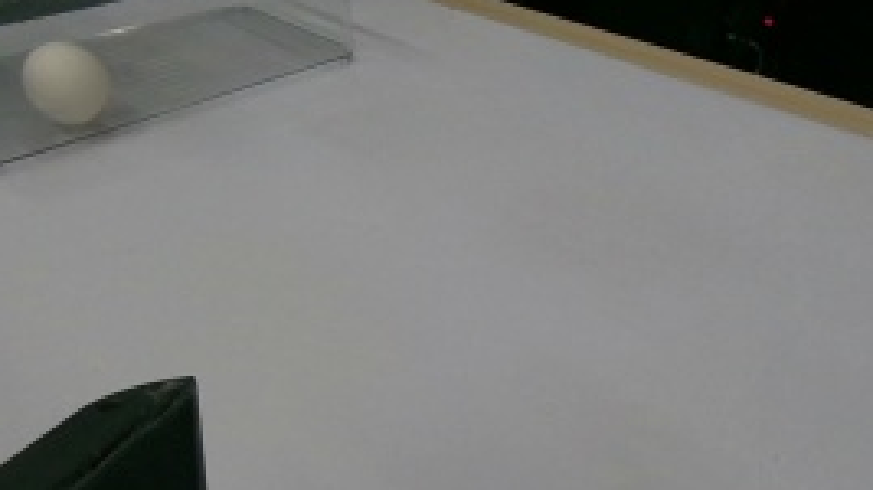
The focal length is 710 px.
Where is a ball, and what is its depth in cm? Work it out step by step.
Position in the image: (67, 80)
Edges: (44, 109), (89, 53)
Apparent span = √((89 - 44)² + (109 - 53)²) = 72 px
Real span ≈ 3.7 cm
Depth = focal length · real span / apparent span = 710 · 3.7 / 72 = 36.5 cm
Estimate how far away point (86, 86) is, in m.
0.367
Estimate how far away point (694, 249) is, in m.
0.298
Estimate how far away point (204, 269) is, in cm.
28.9
